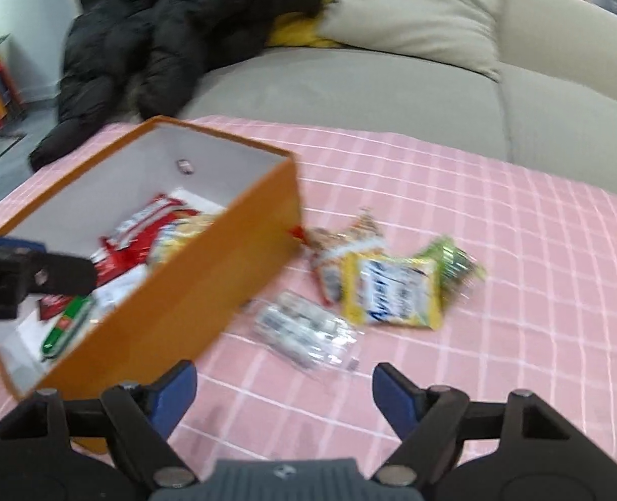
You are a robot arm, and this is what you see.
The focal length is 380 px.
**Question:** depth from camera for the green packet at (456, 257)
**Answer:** 13 inches

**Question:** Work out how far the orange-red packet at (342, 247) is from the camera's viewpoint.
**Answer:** 13 inches

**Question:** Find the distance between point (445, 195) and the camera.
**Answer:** 18 inches

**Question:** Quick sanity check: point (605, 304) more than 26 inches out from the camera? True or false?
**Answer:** false

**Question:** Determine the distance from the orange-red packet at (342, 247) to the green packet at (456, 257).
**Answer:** 4 inches

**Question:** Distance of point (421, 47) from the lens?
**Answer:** 30 inches

